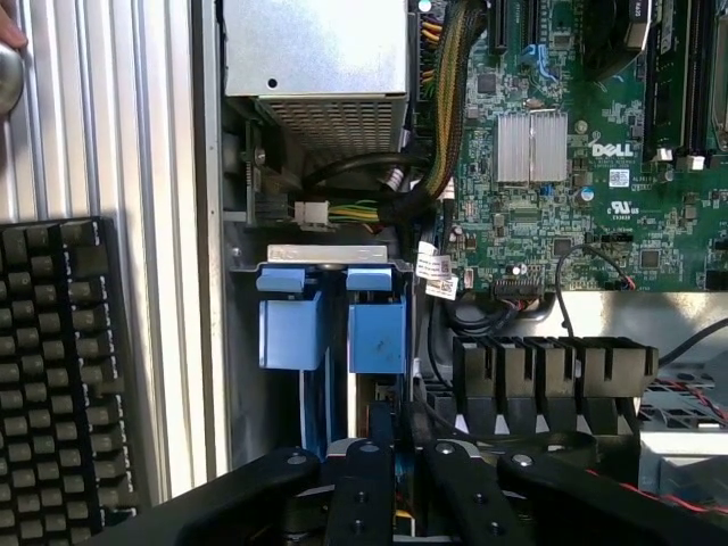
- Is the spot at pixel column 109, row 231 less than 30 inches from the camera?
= Yep.
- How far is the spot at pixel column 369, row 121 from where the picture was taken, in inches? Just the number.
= 7.2
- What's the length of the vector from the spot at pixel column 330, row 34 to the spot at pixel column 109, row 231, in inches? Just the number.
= 9.8
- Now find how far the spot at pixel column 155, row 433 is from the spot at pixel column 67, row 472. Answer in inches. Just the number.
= 2.4
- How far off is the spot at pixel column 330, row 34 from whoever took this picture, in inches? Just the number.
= 5.9
